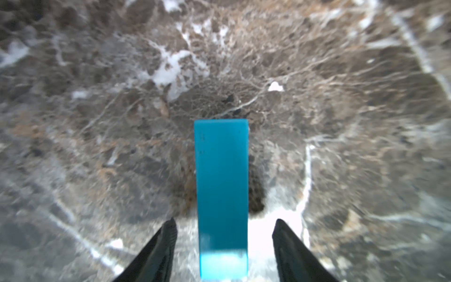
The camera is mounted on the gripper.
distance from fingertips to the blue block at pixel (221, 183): 1.1 in
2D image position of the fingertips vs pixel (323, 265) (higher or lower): higher
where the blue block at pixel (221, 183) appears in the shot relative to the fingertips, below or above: above
